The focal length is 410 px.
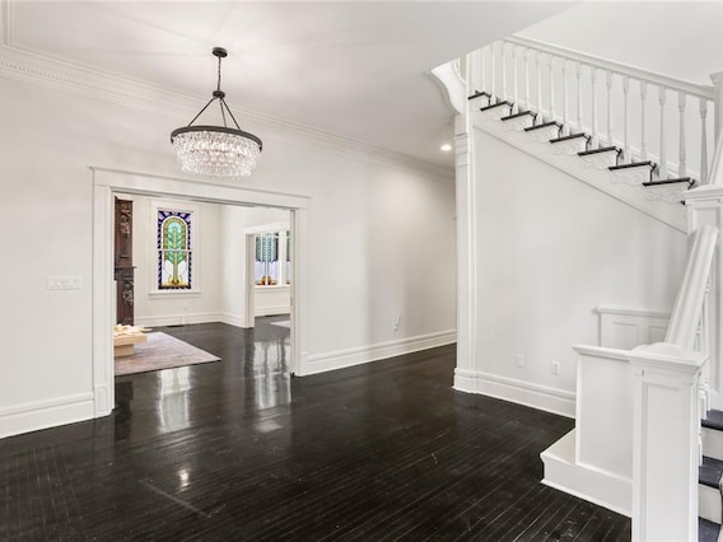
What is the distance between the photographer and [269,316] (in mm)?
10455

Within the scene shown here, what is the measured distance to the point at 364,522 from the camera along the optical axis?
2.20 metres

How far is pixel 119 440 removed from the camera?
3154 mm

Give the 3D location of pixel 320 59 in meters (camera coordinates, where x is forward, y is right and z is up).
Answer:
(3.33, -0.34, 1.73)

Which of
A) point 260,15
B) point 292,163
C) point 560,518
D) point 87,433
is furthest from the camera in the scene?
point 292,163

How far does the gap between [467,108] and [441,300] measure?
3.32 meters

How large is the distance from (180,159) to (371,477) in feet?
8.96

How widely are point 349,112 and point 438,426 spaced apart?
3.33 m

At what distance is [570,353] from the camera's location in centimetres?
378

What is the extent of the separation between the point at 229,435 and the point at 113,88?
3209mm

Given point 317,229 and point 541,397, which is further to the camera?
point 317,229

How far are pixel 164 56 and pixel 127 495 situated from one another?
320 cm

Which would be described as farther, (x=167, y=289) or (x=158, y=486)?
(x=167, y=289)

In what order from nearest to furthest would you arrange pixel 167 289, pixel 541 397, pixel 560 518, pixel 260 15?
pixel 560 518 < pixel 260 15 < pixel 541 397 < pixel 167 289

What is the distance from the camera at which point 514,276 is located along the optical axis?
414cm

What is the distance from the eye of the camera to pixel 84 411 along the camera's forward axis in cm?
355

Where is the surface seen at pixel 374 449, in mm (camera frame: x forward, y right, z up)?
(3045, 99, -1334)

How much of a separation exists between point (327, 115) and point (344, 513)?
12.7 ft

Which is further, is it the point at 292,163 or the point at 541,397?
the point at 292,163

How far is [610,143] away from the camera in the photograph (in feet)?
12.1

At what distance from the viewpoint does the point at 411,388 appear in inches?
179

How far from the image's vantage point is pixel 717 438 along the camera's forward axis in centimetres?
209

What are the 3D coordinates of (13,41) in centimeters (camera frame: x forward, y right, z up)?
(302, -261, 172)
